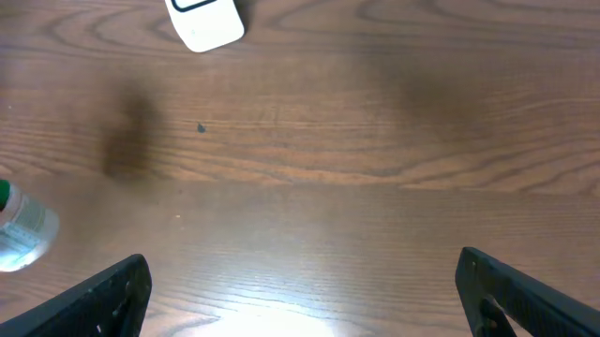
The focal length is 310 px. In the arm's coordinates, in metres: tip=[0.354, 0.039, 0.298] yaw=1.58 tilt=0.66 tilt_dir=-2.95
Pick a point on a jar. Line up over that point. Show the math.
Jar: pixel (19, 229)
Where the gripper would land: (330, 246)
Error right in the picture ≈ -0.271 m
Error up in the picture ≈ 0.016 m
Picture right, in the arm's axes = (cos(yaw), sin(yaw)) = (cos(1.58), sin(1.58)) = (-0.009, 1.000)
Picture up, in the arm's axes = (-sin(yaw), cos(yaw)) = (-1.000, -0.009)
Move = error right × picture right + error up × picture up = -0.271 × (-0.009, 1.000) + 0.016 × (-1.000, -0.009) = (-0.014, -0.271) m
Goal = tip + move = (0.354, 0.039) + (-0.014, -0.271) = (0.340, -0.232) m
Distance to move = √((-0.014)² + (-0.271)²) = 0.271 m
Lined up before moving (within 0.02 m)? 0.271 ≥ 0.02, so no
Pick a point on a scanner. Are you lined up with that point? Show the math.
Scanner: pixel (207, 21)
Where the gripper would land: (330, 246)
Error right in the picture ≈ -0.159 m
Error up in the picture ≈ 0.298 m
Picture right, in the arm's axes = (cos(yaw), sin(yaw)) = (cos(1.58), sin(1.58)) = (-0.009, 1.000)
Picture up, in the arm's axes = (-sin(yaw), cos(yaw)) = (-1.000, -0.009)
Move = error right × picture right + error up × picture up = -0.159 × (-0.009, 1.000) + 0.298 × (-1.000, -0.009) = (-0.297, -0.162) m
Goal = tip + move = (0.354, 0.039) + (-0.297, -0.162) = (0.057, -0.123) m
Distance to move = √((-0.297)² + (-0.162)²) = 0.338 m
Lined up (within 0.02 m)? 0.338 ≥ 0.02, so no
